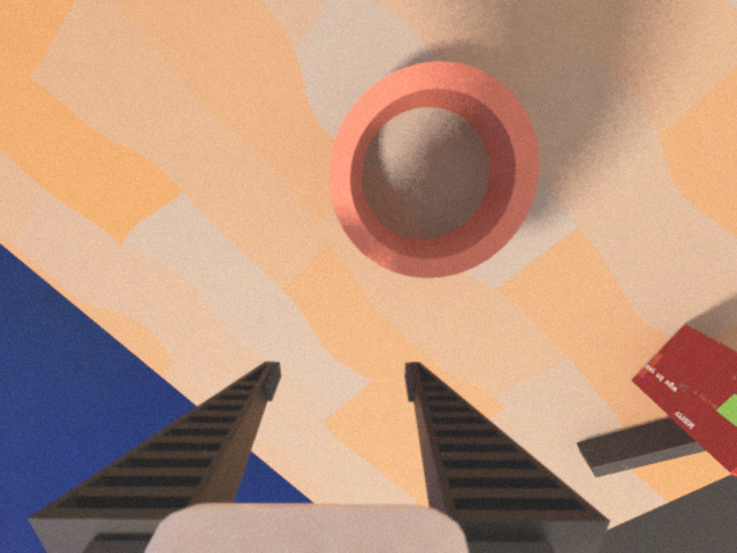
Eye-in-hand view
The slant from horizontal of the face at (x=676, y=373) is 90°.
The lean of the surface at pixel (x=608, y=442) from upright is 0°.
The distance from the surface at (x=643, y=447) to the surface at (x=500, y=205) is 20.4cm.
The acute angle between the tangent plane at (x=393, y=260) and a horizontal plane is 0°.
